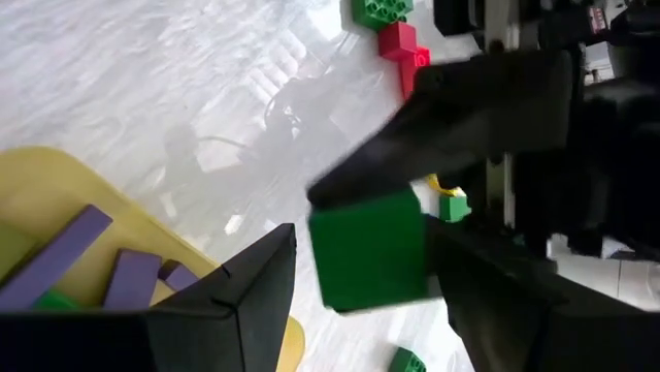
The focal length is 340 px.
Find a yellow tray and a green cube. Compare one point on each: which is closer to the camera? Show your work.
Yellow tray: at (48, 184), depth ≈ 19.1 cm
Green cube: at (367, 234), depth ≈ 10.0 cm
Depths: 10.0 < 19.1
Closer: green cube
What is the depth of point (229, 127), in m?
0.262
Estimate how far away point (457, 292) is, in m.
0.089
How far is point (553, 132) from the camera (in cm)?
10.5
